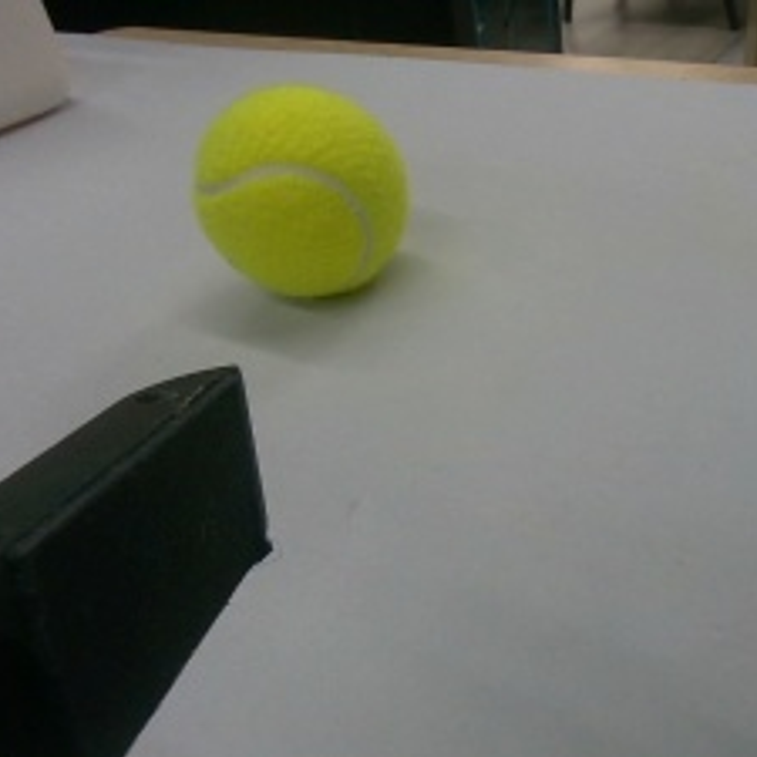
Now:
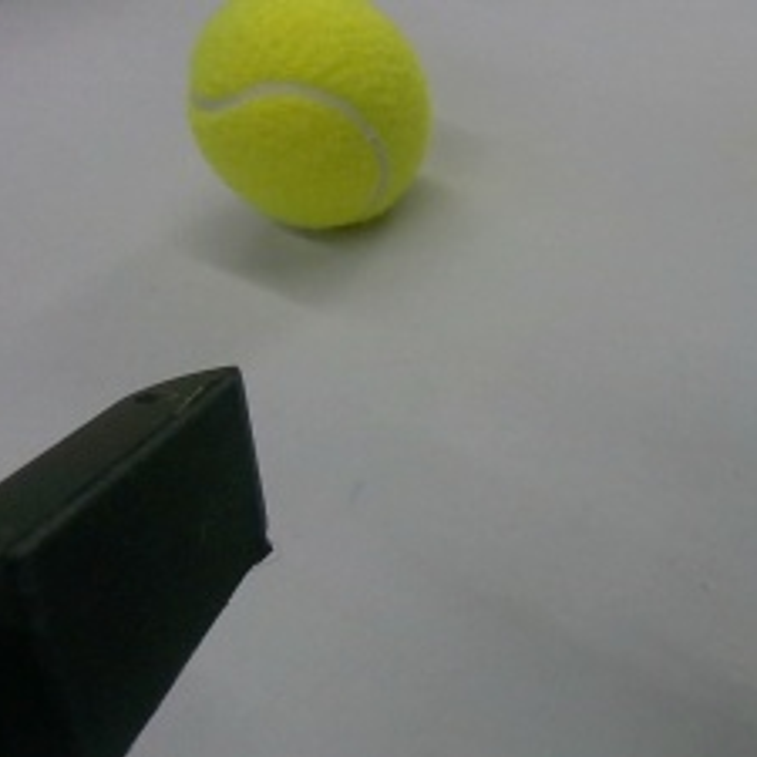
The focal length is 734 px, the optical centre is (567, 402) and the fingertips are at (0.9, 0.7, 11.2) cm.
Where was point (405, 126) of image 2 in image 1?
[386, 199]
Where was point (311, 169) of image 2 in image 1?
[303, 238]
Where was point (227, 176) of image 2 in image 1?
[227, 253]
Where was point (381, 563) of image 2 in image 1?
[378, 568]
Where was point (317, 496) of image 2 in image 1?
[316, 515]
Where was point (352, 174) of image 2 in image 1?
[340, 242]
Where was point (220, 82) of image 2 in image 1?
[222, 167]
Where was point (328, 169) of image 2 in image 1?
[318, 238]
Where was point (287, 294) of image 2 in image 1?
[283, 354]
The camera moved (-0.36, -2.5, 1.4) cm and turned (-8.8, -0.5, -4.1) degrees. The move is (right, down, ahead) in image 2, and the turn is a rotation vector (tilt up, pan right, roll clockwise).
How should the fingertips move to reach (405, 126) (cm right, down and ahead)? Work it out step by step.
Match in image 1: (386, 199)
Lens distortion: small
Without the rotation = (386, 199) rotated by (8.8, 0.5, 4.1) degrees = (402, 59)
Parallax in y = 59 - 126 = -67 px
Pixels from centre = 59 - 402 = -343 px
Depth = (focal length * move down - pixels from centre * move ahead) / parallax = (734 * (-2.5) - (-343) * 1.4) / (-67) = (-1835 - (-480.2)) / (-67) = -1354.8 / (-67) = 20.2 cm
Right of the camera = (x - centre x) * depth / focal length = (405 - 567) * 20.2 / 734 = -4.5 cm
Down from the camera = (y - centre y) * depth / focal length = (126 - 402) * 20.2 / 734 = -7.6 cm
From the fingertips = (right, down, depth) - fingertips = (-4.5, -7.6, 20.2) - (0.9, 0.7, 11.2) = (-5.4, -8.3, 9.0) cm
Would the fingertips close on that exact spot? no
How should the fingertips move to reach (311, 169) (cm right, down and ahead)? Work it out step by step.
Match in image 1: (303, 238)
Lens distortion: small
Without the rotation = (303, 238) rotated by (8.8, 0.5, 4.1) degrees = (314, 96)
Parallax in y = 96 - 169 = -73 px
Pixels from centre = 96 - 402 = -306 px
Depth = (focal length * move down - pixels from centre * move ahead) / parallax = (734 * (-2.5) - (-306) * 1.4) / (-73) = (-1835 - (-428.4)) / (-73) = -1406.6 / (-73) = 19.3 cm
Right of the camera = (x - centre x) * depth / focal length = (311 - 567) * 19.3 / 734 = -6.7 cm
Down from the camera = (y - centre y) * depth / focal length = (169 - 402) * 19.3 / 734 = -6.1 cm
From the fingertips = (right, down, depth) - fingertips = (-6.7, -6.1, 19.3) - (0.9, 0.7, 11.2) = (-7.6, -6.8, 8.1) cm
Would the fingertips close on that exact spot? no
